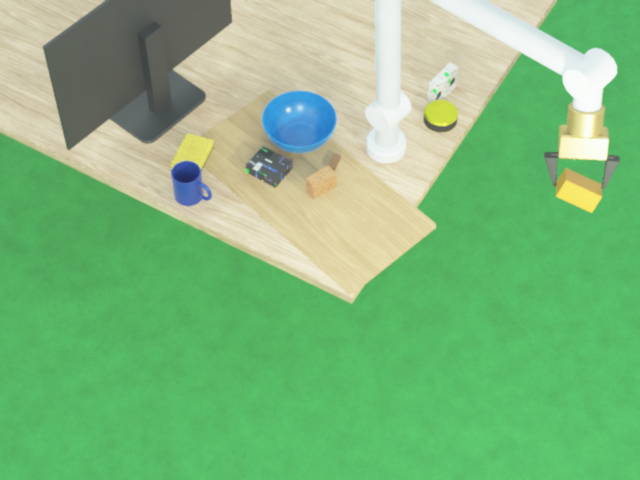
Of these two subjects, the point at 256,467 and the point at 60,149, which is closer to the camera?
the point at 60,149

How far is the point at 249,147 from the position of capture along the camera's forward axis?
10.841 ft

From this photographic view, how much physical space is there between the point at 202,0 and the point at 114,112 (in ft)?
1.15

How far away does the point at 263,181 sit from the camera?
3.24m

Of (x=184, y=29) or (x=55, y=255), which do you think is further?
(x=55, y=255)

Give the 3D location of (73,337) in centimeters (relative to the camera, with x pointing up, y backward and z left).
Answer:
(-28.4, -390.1, 71.8)

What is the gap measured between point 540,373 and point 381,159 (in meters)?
0.94

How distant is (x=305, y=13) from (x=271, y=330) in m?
0.94

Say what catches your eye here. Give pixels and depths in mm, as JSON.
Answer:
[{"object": "block", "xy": [578, 190], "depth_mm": 2818}, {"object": "bowl", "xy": [299, 121], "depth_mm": 3345}]

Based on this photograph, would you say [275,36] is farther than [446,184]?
No

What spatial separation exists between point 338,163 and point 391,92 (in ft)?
0.86

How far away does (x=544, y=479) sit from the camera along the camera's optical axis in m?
3.64

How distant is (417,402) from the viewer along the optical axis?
12.397 ft

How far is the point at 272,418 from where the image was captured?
3748 millimetres

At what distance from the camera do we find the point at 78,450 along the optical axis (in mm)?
3689

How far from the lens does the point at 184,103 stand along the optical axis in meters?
3.38

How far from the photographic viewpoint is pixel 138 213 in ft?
13.67

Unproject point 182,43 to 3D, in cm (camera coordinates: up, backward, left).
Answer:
(48.7, -331.8, 34.1)
